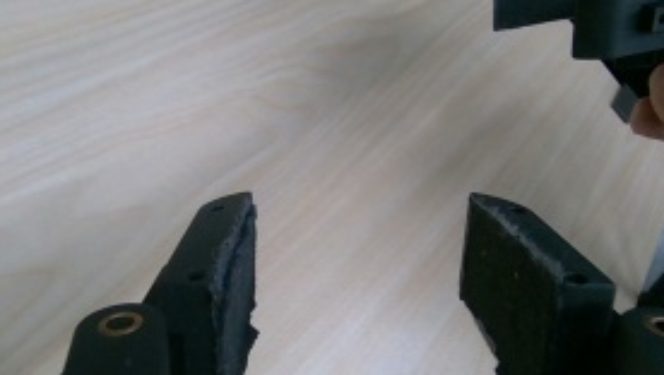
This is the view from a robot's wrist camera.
(1) For this image, determine the depth of the point at (147, 143). Use cm.
Solution: 21.4cm
(2) Estimate the distance that separates the point at (593, 37) and the point at (147, 143). Use cm.
Solution: 16.9cm
(3) Relative to the camera, is the point at (270, 6) nearer than the point at (626, 152)? (Y/N)
Solution: Y
(4) Is the point at (597, 46) further away from the camera than the point at (123, 87)? (Y/N)
Solution: N
